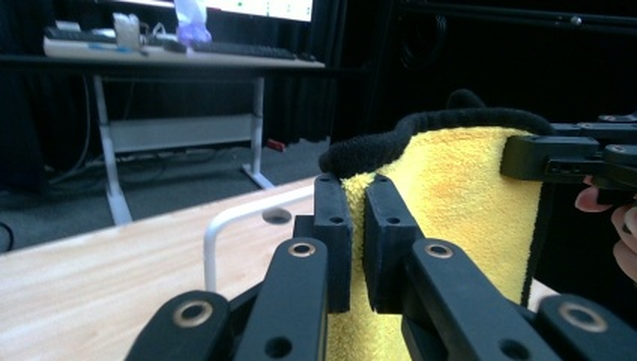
The point at (296, 133) further away than the point at (520, 250)? Return a boolean. True
Point to a yellow cloth. (452, 203)
Please verify whether the lens is less than 1m from the point at (221, 118). Return a boolean. False
